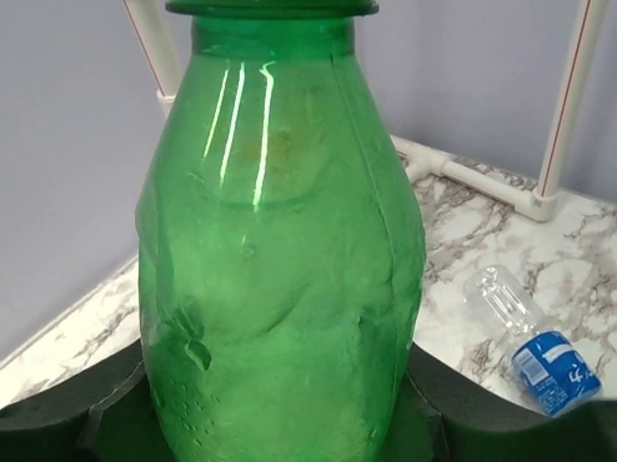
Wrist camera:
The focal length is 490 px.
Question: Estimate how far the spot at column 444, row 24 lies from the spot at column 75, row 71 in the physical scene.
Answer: 20.8 in.

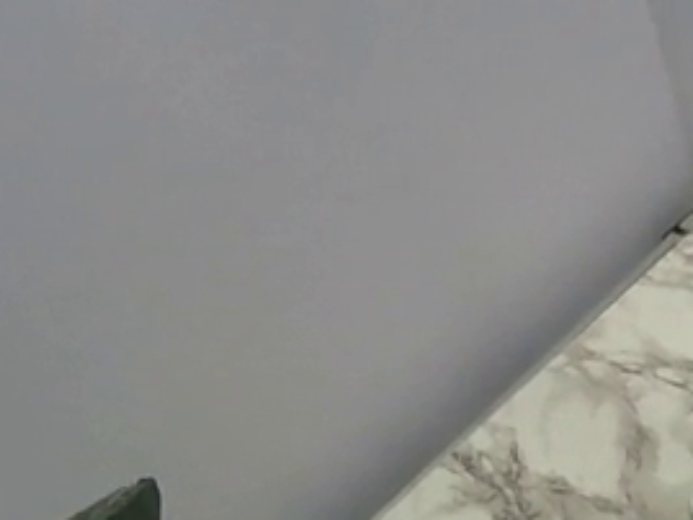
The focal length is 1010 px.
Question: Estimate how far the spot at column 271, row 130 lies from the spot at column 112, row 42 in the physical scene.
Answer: 4.7 in.

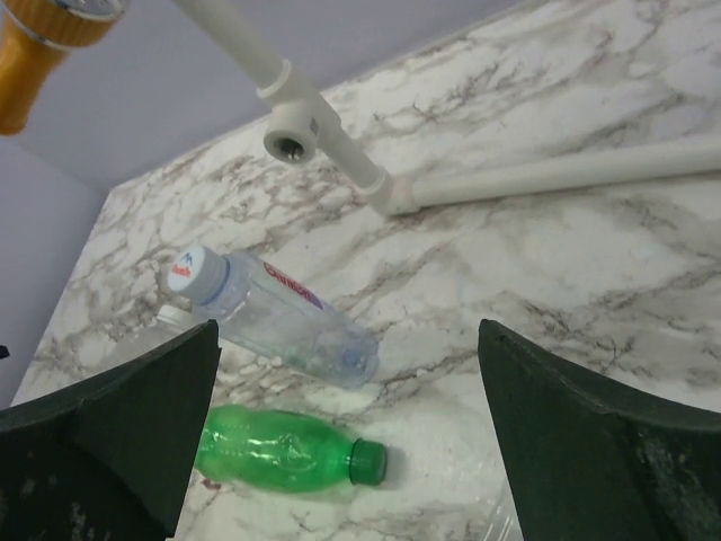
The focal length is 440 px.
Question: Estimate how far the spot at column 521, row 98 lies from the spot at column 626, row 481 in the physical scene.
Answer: 16.5 in.

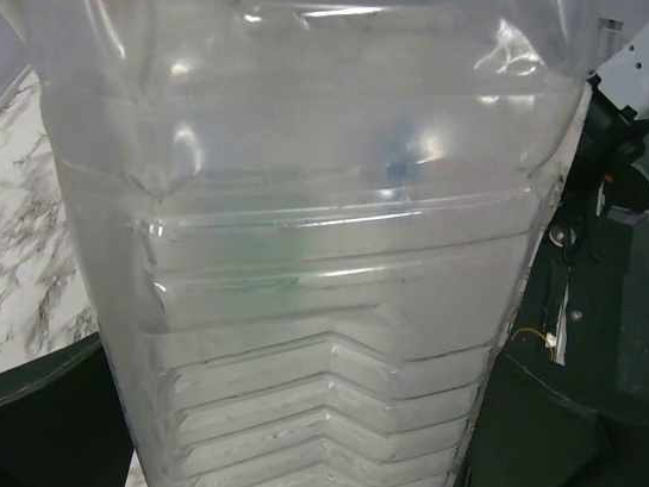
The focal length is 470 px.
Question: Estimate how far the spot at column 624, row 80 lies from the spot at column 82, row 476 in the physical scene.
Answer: 20.2 in.

